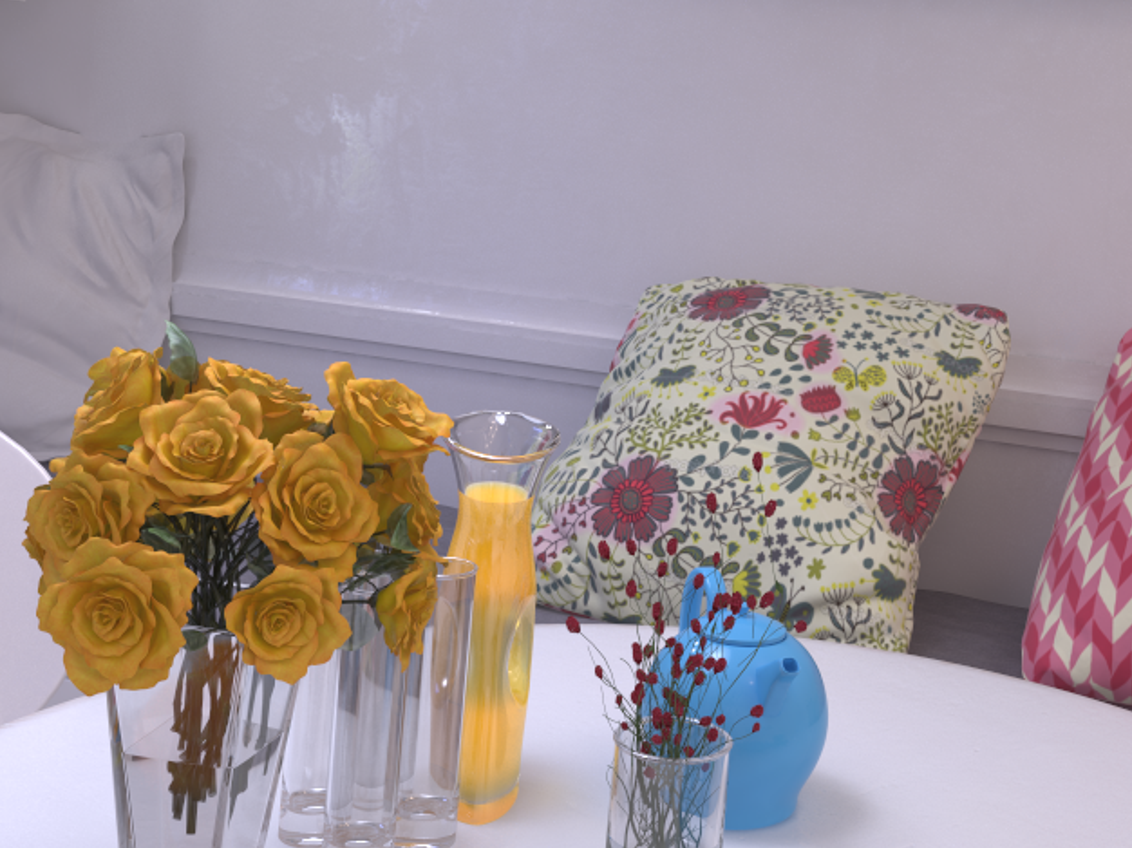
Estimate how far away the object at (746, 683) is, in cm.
118.4
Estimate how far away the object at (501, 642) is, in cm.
116.3
